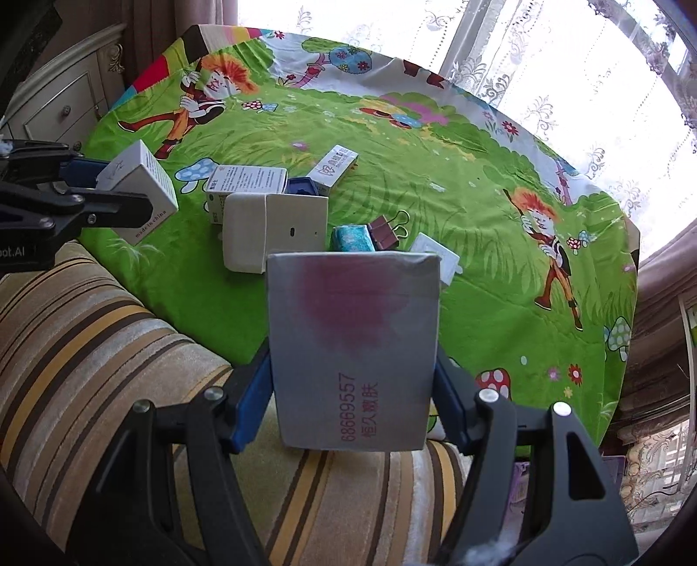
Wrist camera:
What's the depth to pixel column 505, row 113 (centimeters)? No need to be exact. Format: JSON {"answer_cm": 48}
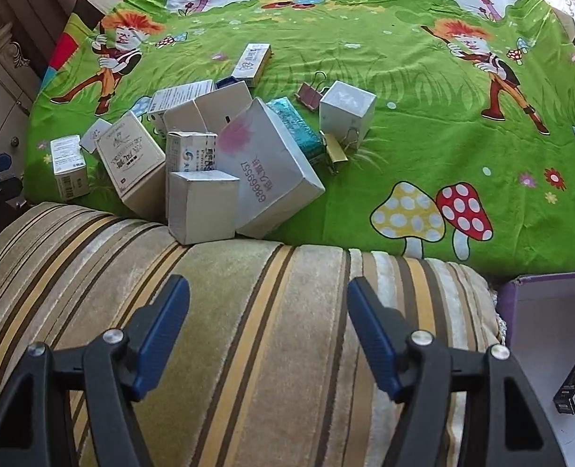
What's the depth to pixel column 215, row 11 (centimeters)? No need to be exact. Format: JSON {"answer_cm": 41}
